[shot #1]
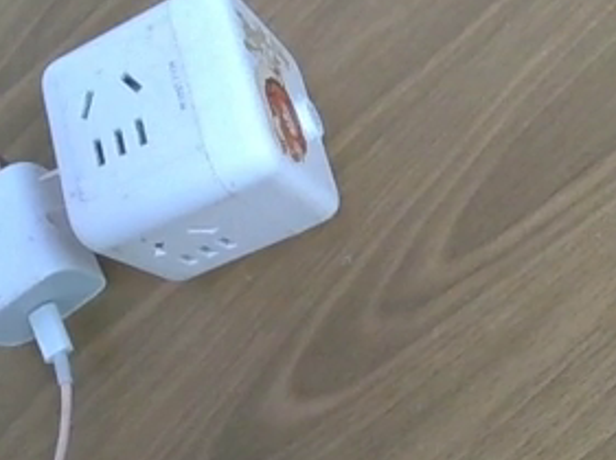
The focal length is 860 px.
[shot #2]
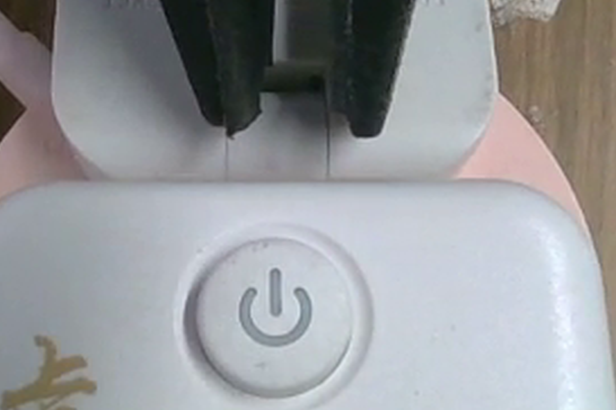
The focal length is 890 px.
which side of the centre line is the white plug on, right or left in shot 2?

Left

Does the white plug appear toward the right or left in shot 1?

Left

